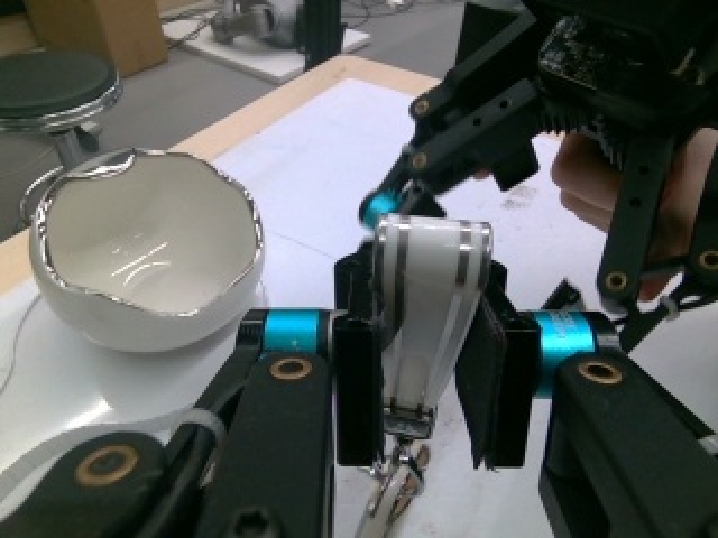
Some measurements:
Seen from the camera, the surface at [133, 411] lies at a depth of 0.292 m.
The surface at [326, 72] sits 0.745 m from the camera.
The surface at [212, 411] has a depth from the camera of 0.069 m.
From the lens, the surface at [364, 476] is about 0.285 m away.
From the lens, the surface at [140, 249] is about 0.349 m away.
